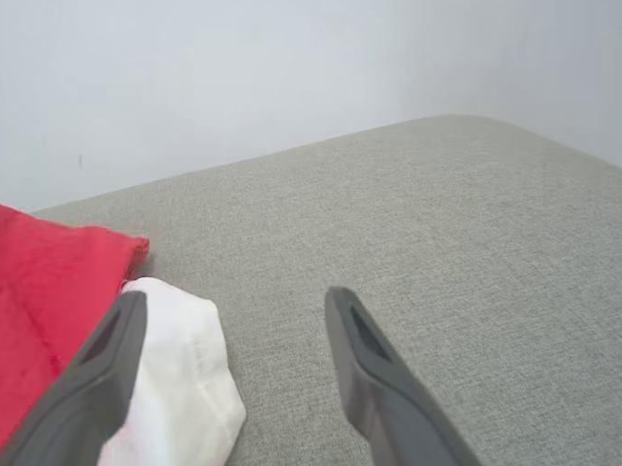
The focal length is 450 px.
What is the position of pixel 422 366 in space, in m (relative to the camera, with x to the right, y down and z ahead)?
(0.051, 0.062, 0.207)

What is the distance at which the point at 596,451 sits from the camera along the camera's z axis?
0.562 feet

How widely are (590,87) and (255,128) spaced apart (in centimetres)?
50.8

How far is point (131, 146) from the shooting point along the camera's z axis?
618mm

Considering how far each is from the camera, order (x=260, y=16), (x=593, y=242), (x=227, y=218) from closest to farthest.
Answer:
(x=593, y=242) → (x=227, y=218) → (x=260, y=16)

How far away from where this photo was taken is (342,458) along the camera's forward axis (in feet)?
0.566

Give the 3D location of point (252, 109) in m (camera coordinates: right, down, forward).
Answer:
(-0.082, -0.170, 0.639)

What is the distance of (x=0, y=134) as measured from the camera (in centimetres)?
56.7

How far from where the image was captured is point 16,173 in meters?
0.592

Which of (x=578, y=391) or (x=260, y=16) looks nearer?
(x=578, y=391)

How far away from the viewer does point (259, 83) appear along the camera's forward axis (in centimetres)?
62.7

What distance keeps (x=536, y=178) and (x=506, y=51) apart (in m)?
0.406

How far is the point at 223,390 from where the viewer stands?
189 mm

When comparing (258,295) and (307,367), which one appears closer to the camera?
(307,367)

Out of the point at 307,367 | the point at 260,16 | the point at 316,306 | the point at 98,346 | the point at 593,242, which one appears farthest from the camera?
the point at 260,16

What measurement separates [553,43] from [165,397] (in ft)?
2.429

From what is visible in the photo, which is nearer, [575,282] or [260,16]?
[575,282]

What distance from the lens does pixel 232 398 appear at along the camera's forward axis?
18.8 centimetres

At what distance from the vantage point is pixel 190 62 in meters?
0.595

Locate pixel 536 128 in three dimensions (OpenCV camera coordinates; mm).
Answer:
(343, -157, 754)

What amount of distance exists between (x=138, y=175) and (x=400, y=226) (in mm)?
455

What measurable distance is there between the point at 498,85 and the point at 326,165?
41.5 cm

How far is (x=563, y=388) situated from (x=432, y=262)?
97 mm
